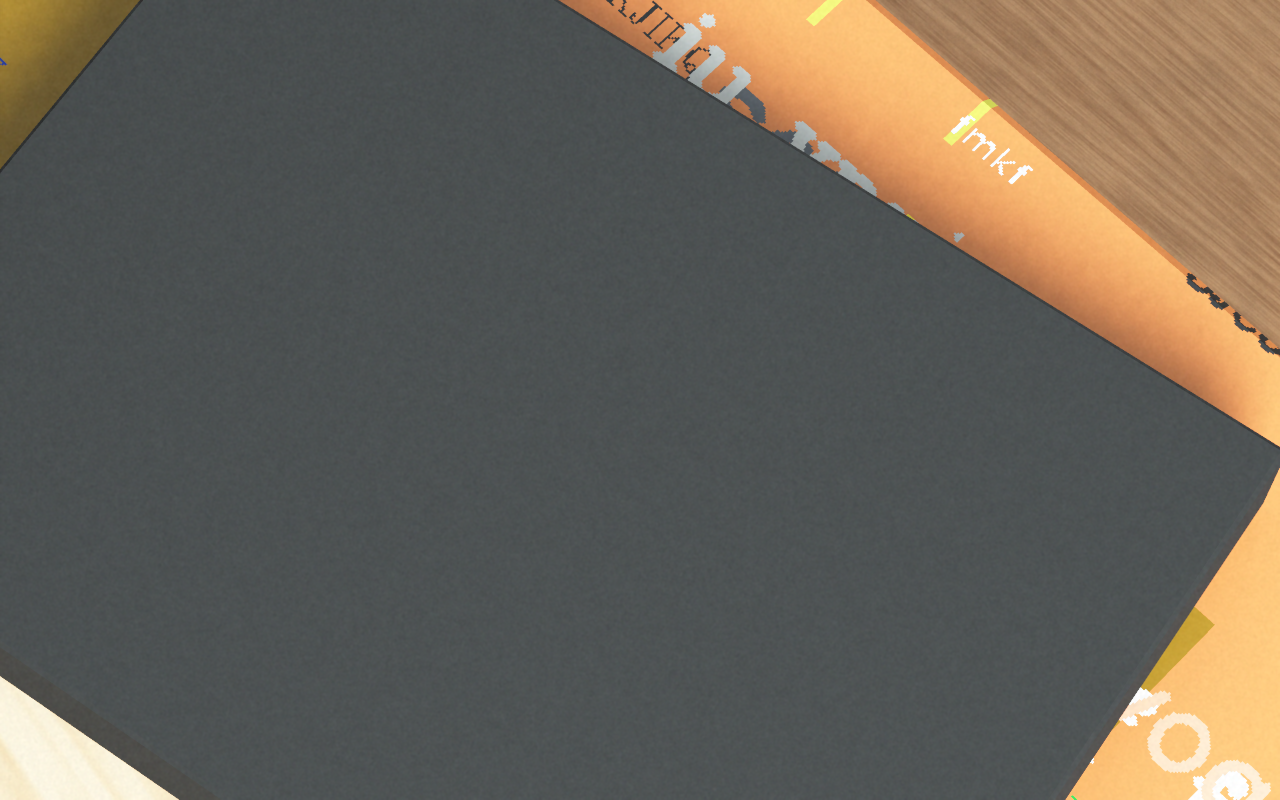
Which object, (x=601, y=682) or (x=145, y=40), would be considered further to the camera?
(x=145, y=40)

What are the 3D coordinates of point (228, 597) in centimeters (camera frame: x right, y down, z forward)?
(-6.4, 3.1, 57.7)

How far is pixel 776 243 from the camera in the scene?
599mm

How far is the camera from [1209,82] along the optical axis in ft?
4.71

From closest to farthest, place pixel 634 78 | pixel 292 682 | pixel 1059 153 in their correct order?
1. pixel 292 682
2. pixel 634 78
3. pixel 1059 153

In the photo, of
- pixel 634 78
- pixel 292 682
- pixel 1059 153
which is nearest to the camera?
pixel 292 682

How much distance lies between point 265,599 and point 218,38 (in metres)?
0.10

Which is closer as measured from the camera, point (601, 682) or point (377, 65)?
point (601, 682)

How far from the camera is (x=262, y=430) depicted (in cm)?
58.7

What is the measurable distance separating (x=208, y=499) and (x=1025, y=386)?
0.427 ft

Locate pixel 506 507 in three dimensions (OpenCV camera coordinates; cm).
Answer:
(-2.1, 1.7, 58.3)

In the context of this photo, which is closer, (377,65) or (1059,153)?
(377,65)

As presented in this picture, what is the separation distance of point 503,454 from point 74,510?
0.222 ft

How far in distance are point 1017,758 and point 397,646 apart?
9.7 centimetres

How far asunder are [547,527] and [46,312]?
8.8cm

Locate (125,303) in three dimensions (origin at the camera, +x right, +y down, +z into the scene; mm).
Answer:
(-82, -15, 595)

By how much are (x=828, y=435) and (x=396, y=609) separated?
0.241 feet

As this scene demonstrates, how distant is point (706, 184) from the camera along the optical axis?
23.73 inches

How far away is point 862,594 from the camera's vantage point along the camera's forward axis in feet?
1.90

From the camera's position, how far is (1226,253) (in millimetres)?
1409

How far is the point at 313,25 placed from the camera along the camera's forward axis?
613mm

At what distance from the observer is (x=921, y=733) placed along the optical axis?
569 millimetres

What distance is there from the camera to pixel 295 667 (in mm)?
573
